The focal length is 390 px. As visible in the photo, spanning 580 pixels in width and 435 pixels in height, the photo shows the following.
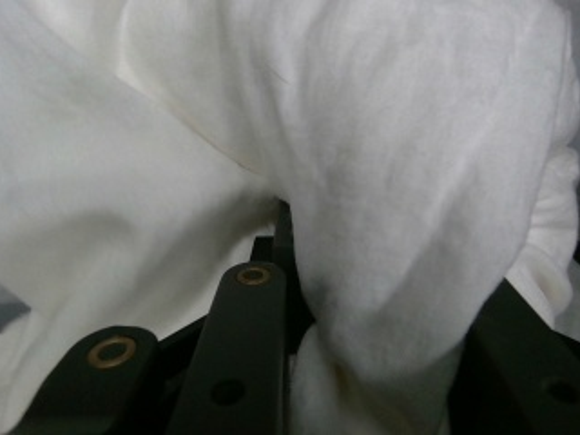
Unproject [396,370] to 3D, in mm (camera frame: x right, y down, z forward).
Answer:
(19, 28, 69)

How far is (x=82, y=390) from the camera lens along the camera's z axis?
0.055m

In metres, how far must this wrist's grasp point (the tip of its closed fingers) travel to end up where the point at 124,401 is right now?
0.073

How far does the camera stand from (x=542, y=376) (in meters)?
0.054

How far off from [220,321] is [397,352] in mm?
32

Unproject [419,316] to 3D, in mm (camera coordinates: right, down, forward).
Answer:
(23, 17, 67)

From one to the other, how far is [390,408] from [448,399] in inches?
0.43

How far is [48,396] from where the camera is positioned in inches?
2.14

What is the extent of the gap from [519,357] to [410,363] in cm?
1.8

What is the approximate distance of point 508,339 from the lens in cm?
6.1

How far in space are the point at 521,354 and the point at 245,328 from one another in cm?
4.4

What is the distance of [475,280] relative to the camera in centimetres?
6.4

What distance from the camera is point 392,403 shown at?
0.070 meters

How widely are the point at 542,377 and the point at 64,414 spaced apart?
0.064 m

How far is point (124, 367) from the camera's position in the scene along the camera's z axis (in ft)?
0.193

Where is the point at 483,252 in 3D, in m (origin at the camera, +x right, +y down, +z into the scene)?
(0.032, 0.006, 0.063)

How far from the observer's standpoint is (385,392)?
71 millimetres

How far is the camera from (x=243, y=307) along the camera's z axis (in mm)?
71

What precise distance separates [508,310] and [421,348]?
1.7 cm
